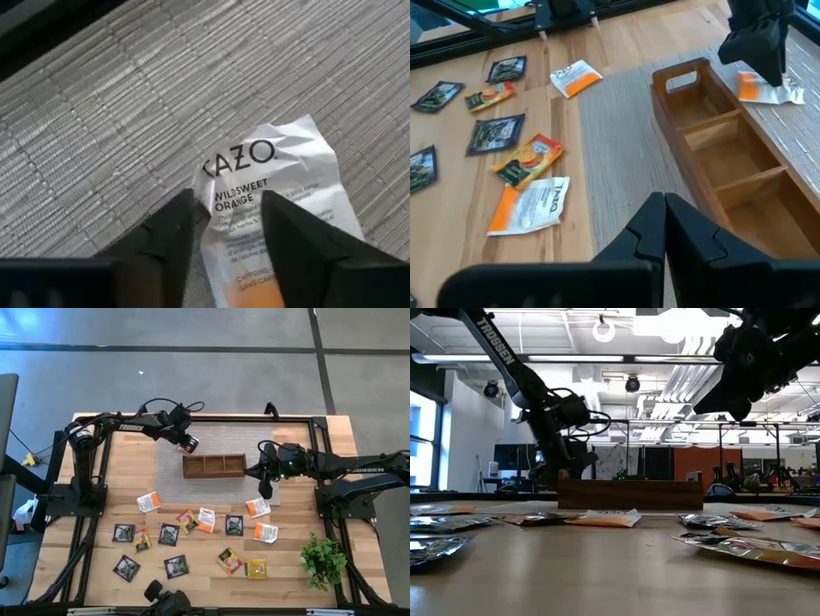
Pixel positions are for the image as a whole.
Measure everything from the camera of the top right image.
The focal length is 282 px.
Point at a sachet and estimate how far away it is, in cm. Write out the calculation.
Location: (772, 90)
Endpoints: (738, 86), (803, 91)
Size in the image = √((803 − 738)² + (91 − 86)²) = 65 px
Physical size ≈ 8.1 cm
Depth = focal length × physical size ÷ size in the image = 282 × 8.1 ÷ 65 = 35.1 cm
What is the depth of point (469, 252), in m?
0.28
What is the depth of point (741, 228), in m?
0.25
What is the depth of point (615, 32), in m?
0.53
